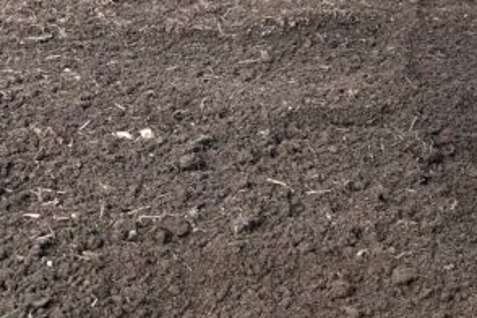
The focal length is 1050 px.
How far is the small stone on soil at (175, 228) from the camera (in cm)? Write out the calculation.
Edge pixels: (160, 233), (191, 223)
True span ≈ 9.6 cm
Span in the image = √((191 - 160)² + (233 - 223)²) = 33 px
Depth = focal length · true span / span in the image = 1050 · 9.6 / 33 = 305.5 cm
